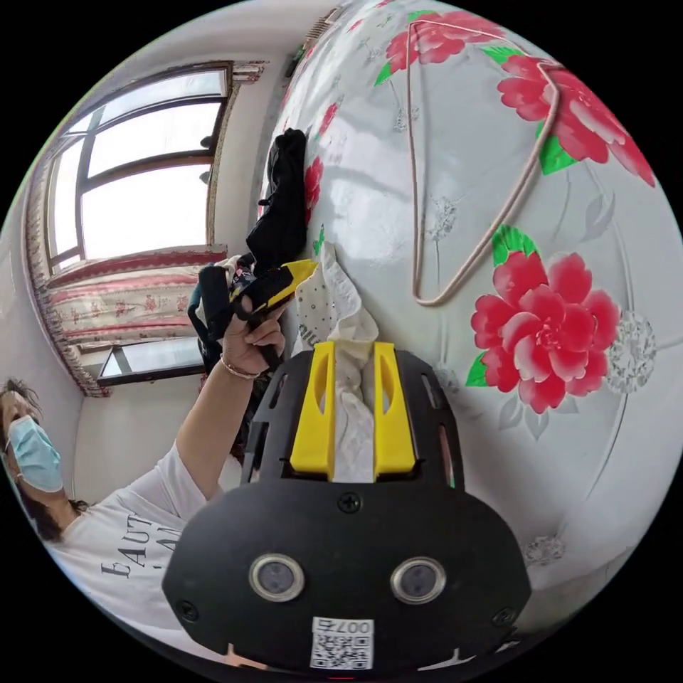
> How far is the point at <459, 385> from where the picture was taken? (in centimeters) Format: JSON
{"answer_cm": 12}
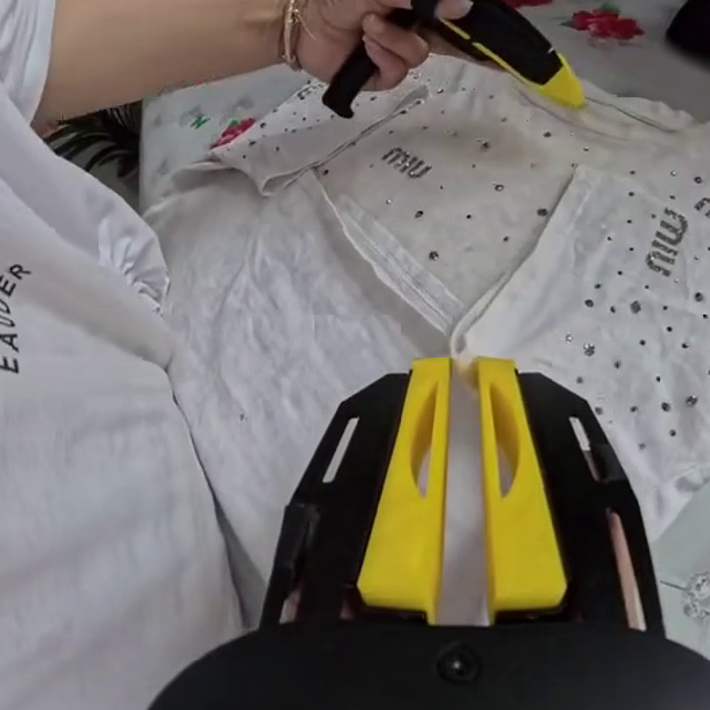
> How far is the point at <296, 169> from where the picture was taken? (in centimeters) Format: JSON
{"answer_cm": 31}
